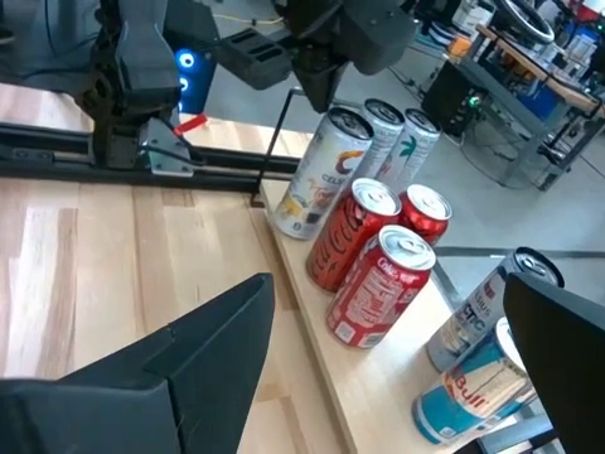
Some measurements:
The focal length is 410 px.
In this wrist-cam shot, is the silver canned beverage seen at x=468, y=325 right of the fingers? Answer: Yes.
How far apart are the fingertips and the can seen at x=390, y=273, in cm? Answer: 24.4 cm.
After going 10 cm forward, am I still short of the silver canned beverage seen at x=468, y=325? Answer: Yes.
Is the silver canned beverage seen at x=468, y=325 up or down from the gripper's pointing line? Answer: Down.
